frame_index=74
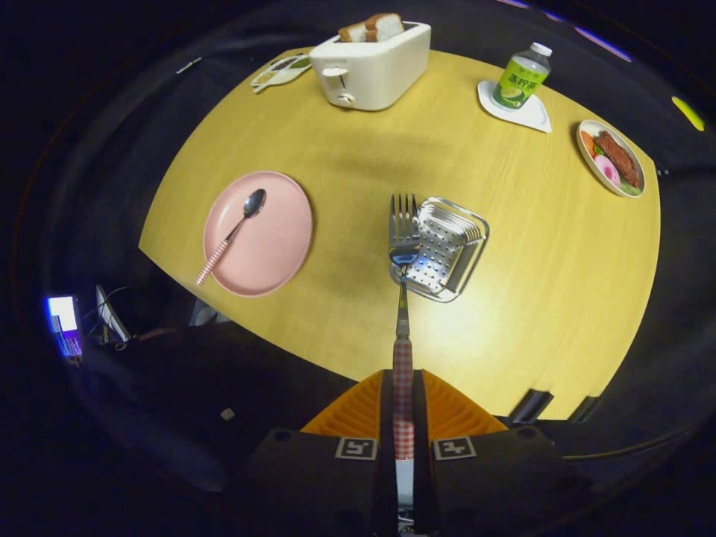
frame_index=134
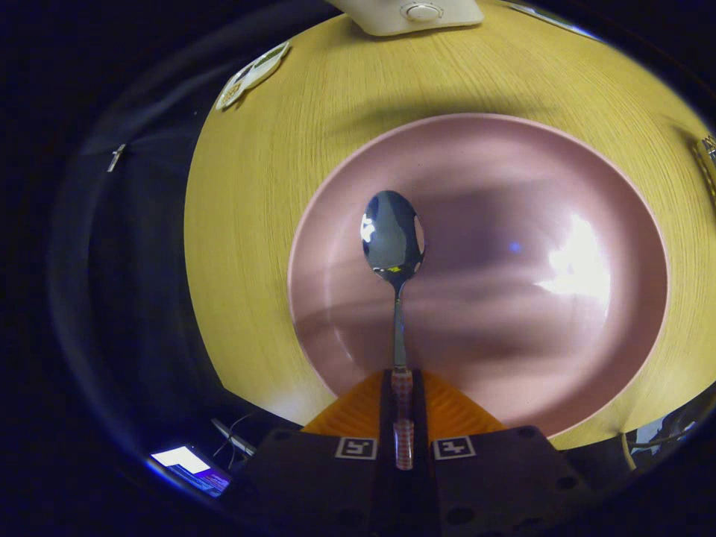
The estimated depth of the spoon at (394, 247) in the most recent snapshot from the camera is 13 cm.
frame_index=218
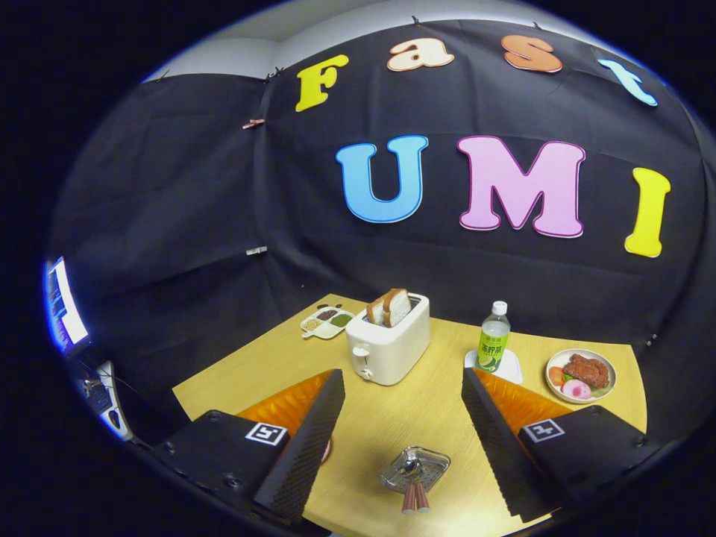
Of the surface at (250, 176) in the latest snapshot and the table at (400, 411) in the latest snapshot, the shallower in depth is the table at (400, 411) in the latest snapshot.
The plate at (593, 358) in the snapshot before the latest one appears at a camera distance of 7 cm.
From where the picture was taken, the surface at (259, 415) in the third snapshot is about 9 cm away.
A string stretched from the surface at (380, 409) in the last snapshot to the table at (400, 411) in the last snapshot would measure 4 cm.
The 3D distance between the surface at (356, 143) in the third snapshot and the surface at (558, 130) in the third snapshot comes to 62 cm.
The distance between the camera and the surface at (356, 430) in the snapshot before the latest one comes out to 8 cm.
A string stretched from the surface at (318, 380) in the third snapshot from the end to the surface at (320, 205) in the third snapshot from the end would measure 31 cm.
